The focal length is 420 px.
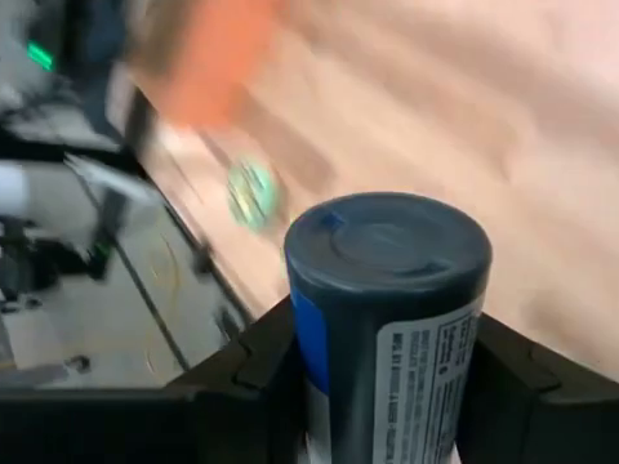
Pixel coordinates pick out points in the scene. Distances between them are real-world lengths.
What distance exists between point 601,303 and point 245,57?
0.468m

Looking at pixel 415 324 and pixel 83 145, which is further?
pixel 83 145

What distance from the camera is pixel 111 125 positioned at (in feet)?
2.566

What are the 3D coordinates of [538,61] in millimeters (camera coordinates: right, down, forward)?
(173, -129, 306)

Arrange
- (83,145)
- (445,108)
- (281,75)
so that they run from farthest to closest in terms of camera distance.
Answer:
(83,145)
(281,75)
(445,108)

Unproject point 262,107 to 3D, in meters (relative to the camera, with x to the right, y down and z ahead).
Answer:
(-0.058, -0.155, 0.527)

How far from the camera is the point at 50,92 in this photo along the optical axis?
61.5cm

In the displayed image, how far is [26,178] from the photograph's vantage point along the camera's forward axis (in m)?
3.983

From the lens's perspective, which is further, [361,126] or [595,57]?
[361,126]

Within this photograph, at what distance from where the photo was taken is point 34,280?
0.769 m

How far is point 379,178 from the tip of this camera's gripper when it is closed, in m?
0.313

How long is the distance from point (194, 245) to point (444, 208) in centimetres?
59.8

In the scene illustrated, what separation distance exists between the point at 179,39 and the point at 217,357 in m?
0.660

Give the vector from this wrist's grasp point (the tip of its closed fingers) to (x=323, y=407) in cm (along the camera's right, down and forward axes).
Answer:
(-1.4, 1.2, -3.3)

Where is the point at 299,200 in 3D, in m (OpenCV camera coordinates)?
(-0.011, -0.036, 0.486)

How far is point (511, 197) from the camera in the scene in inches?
12.69

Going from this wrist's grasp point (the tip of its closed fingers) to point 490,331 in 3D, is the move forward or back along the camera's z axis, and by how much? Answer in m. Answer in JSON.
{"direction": "back", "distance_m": 0.032}

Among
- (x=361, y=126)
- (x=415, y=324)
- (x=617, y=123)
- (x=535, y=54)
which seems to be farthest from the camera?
(x=361, y=126)

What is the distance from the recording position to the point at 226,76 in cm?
54.3

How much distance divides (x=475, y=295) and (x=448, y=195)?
31.3cm

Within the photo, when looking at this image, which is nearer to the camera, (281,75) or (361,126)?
(361,126)

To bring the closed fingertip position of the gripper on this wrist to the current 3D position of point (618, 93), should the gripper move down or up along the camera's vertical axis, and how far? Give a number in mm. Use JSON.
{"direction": "up", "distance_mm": 113}

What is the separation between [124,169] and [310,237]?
738 millimetres

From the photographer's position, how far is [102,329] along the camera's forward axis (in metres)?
3.005

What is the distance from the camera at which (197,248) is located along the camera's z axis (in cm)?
62.5

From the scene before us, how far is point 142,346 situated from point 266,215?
242.6cm

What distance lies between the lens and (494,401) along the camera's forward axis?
67 millimetres
